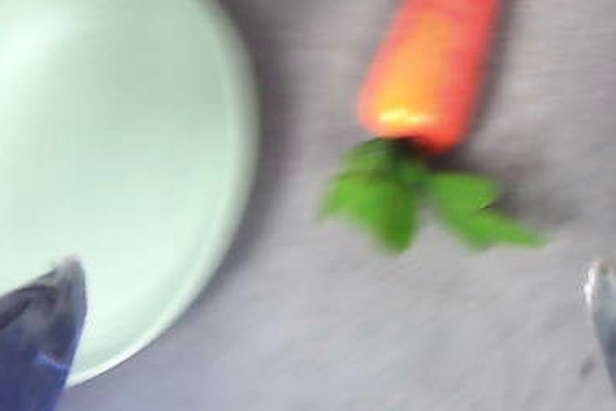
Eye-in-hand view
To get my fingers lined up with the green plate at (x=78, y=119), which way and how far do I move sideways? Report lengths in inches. Probably 5 inches left.
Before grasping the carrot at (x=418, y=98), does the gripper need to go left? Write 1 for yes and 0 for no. 0
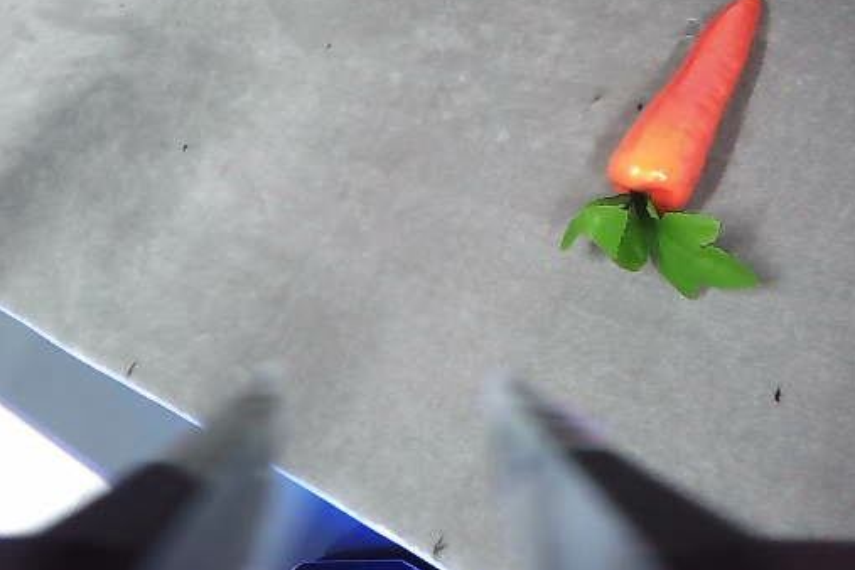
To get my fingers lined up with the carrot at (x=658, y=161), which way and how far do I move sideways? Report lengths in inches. Probably 5 inches right.
